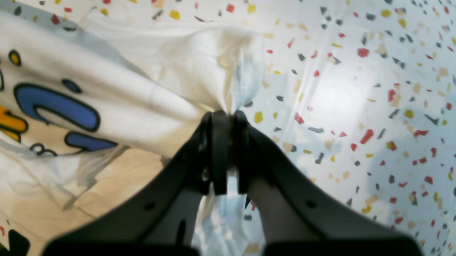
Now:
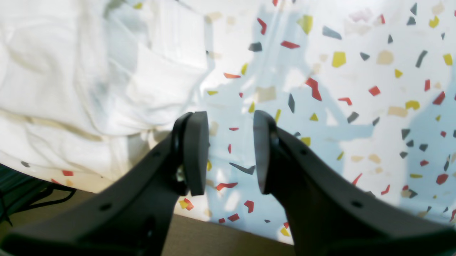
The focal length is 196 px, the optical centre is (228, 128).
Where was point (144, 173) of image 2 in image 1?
on the gripper
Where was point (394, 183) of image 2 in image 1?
out of view
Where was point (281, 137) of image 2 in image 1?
on the gripper
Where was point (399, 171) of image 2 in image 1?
out of view
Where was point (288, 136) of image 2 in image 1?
on the gripper
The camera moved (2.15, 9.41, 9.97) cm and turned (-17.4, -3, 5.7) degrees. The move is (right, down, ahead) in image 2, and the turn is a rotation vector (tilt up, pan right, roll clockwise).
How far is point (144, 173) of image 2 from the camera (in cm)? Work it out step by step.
Match in image 1: it moves with the camera, so can't triangulate
Depth by eye ≈ 7.1 cm
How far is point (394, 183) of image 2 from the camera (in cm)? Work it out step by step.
Match in image 1: out of view, so can't triangulate
Depth by eye ≈ 18.0 cm
